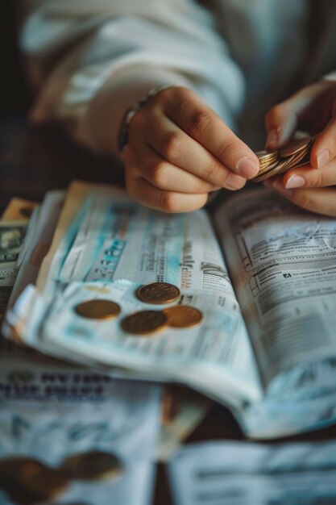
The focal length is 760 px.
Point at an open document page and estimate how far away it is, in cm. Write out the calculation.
Position in the image: (116, 273)
Endpoints: (53, 241), (261, 389)
Span in pixels = √((261 - 53)² + (389 - 241)²) = 255 px
Actual span ≈ 13.6 cm
Depth = focal length × actual span / span in pixels = 760 × 13.6 / 255 = 40.5 cm
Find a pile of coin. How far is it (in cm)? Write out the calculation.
Position in the image: (145, 316)
Endpoints: (74, 310), (200, 311)
Span in pixels = √((200 - 74)² + (311 - 310)²) = 126 px
Actual span ≈ 6.3 cm
Depth = focal length × actual span / span in pixels = 760 × 6.3 / 126 = 38.0 cm
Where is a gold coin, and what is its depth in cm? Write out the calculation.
Position in the image: (93, 466)
Endpoints: (61, 467), (122, 466)
Span in pixels = √((122 - 61)² + (467 - 466)²) = 61 px
Actual span ≈ 2.6 cm
Depth = focal length × actual span / span in pixels = 760 × 2.6 / 61 = 32.4 cm
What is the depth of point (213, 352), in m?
0.357
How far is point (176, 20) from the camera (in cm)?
64.4
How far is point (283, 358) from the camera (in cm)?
36.1
